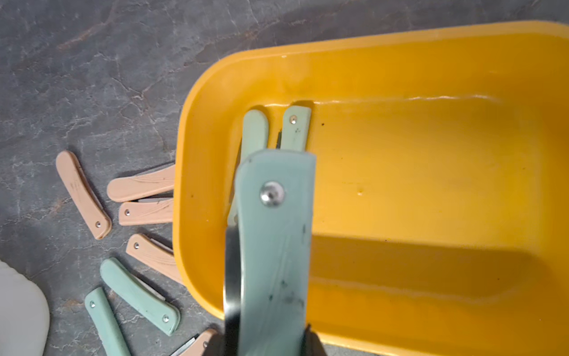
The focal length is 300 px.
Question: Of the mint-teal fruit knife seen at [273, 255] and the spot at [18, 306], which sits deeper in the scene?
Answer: spot at [18, 306]

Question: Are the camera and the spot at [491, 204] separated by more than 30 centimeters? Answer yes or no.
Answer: no

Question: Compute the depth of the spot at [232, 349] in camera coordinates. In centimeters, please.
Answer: 8.2

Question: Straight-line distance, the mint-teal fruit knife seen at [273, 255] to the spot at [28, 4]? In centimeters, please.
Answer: 44.5

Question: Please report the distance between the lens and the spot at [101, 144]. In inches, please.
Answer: 11.6

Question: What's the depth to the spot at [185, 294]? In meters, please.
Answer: 0.267

